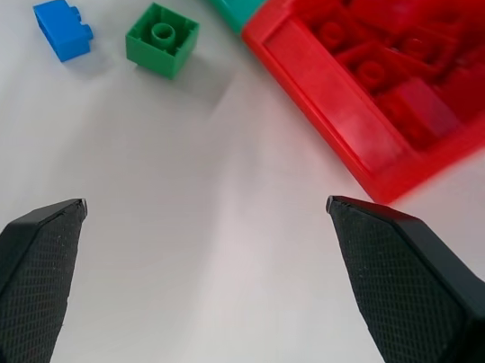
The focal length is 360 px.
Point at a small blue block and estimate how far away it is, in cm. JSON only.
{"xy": [67, 36], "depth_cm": 20.4}
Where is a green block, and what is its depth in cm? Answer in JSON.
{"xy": [162, 40], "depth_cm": 20.0}
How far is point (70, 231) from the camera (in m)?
0.091
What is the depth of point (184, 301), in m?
0.172
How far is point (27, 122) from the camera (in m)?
0.202
